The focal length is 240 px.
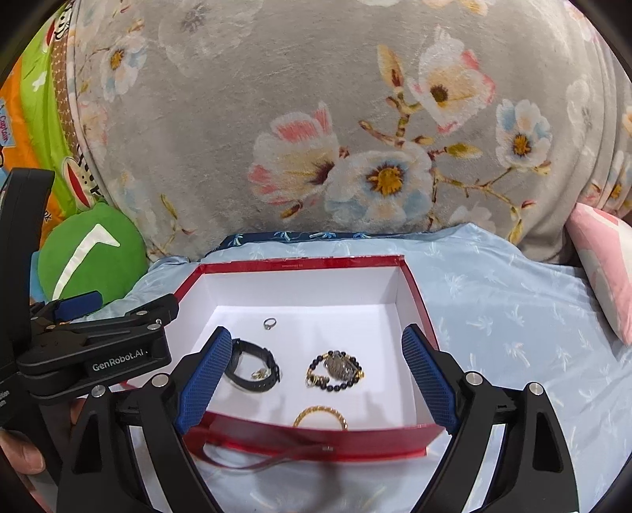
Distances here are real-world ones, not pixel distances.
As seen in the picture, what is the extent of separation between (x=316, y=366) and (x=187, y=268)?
1.272ft

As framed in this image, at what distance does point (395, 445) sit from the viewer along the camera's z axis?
160mm

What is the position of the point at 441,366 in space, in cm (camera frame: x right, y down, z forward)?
(4.6, 3.7, 7.7)

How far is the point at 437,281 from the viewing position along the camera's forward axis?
1.277 feet

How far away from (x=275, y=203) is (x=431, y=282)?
33.1 centimetres

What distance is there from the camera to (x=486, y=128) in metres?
0.32

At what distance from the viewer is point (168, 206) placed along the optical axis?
482 millimetres

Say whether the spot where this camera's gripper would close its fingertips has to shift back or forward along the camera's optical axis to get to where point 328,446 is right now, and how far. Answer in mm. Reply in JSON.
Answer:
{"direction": "forward", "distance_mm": 33}

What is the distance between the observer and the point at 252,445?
19.1cm

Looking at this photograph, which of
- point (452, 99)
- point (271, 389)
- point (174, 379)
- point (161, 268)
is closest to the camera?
point (174, 379)

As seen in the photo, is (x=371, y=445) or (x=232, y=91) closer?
(x=371, y=445)

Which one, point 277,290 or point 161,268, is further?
point 161,268

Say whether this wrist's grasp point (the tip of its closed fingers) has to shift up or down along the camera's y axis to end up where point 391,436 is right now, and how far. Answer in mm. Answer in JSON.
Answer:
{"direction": "down", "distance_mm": 92}

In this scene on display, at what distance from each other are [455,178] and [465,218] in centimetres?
10.2

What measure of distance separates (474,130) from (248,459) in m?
0.59

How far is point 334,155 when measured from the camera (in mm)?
404

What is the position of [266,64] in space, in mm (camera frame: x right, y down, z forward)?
(-83, -323, 289)

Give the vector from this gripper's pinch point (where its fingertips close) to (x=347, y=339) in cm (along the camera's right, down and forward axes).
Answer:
(4.0, 6.8, 20.3)

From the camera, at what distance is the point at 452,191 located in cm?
42.5

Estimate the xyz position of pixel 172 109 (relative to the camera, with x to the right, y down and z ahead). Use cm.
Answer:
(-27.8, -29.9, 33.6)

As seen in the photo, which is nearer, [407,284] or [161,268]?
[407,284]

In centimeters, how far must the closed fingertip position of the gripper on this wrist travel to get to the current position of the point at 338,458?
16.6

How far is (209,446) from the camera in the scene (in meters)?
0.20

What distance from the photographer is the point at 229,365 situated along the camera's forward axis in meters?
0.27

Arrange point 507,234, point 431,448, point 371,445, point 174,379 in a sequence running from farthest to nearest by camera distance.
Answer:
point 507,234, point 431,448, point 371,445, point 174,379

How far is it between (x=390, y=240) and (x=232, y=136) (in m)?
0.36

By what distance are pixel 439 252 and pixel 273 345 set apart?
13.61 inches
